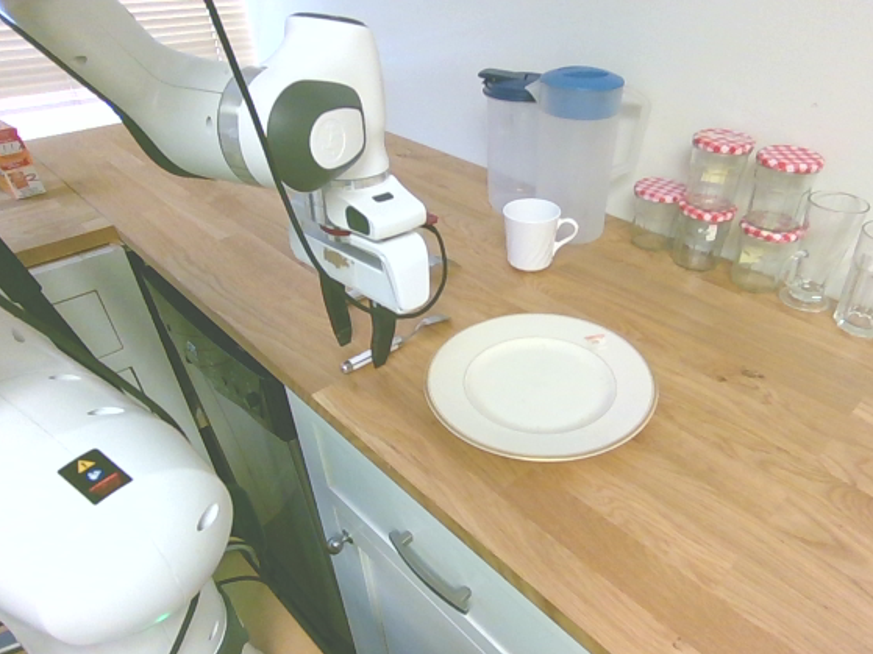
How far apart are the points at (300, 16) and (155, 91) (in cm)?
13.0
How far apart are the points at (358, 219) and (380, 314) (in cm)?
11.5
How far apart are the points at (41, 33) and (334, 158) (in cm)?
19.3
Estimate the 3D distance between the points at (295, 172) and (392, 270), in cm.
13.4
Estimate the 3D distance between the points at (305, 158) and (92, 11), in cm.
15.4
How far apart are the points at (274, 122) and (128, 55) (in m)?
0.108
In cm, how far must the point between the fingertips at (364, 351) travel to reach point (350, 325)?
4.0
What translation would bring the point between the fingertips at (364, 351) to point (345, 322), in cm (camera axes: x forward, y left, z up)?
0.6, 2.4, 3.6
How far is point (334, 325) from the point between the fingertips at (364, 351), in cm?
4.7
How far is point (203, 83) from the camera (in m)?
0.472
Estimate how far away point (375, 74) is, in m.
0.544
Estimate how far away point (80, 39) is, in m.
0.401
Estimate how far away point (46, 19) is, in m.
0.359
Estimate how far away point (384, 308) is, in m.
0.642
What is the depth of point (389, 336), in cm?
68.1
